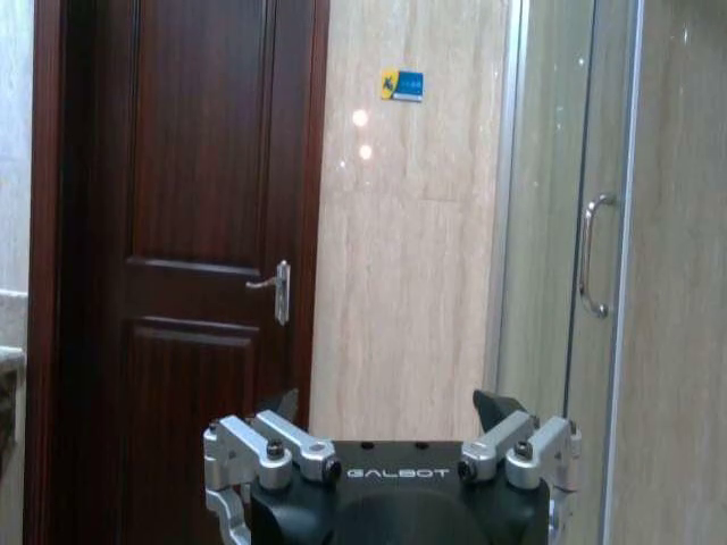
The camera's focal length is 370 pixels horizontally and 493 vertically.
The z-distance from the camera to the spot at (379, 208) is 105.8 cm.
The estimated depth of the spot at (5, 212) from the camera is 106.9 cm.
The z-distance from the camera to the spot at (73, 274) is 111.1 cm.
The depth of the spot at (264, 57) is 114.6 cm.
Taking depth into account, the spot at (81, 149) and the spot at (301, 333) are 80.1 cm apart.
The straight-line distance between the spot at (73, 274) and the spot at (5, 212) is 21.2 cm.
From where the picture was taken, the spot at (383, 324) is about 106.5 cm away.
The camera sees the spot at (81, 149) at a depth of 111.6 cm.
